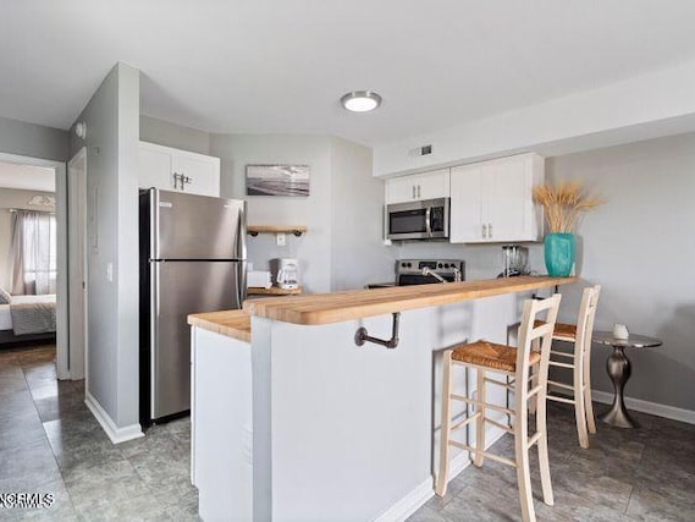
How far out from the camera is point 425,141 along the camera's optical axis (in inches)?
148

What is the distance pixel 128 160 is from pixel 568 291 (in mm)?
3571

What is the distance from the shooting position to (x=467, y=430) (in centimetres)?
221

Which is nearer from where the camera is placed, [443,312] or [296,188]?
[443,312]

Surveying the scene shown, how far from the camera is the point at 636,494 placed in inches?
77.5

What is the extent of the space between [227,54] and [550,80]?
6.92 ft

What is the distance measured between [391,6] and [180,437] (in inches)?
109

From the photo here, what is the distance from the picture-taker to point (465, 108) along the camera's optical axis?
3125 millimetres

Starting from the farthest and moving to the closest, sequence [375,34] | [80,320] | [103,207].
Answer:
[80,320]
[103,207]
[375,34]

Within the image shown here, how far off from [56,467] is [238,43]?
2564 mm

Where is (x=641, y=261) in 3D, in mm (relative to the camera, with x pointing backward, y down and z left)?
(-3071, 0, -2283)

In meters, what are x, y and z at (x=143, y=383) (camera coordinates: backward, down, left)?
(-2.63, 0.85, 1.41)

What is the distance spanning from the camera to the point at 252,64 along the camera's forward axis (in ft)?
7.89

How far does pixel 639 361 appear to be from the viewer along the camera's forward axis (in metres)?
3.10

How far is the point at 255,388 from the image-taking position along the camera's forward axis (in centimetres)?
121

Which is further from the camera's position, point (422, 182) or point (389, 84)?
point (422, 182)

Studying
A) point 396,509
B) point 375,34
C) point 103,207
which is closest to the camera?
point 396,509

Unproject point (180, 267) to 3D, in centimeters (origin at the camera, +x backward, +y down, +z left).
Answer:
(-268, 4, 118)

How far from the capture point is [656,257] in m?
3.01

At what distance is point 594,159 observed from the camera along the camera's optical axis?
129 inches

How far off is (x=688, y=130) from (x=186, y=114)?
3802 mm

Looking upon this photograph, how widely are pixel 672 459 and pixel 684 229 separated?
5.28 ft

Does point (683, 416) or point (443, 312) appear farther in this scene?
point (683, 416)
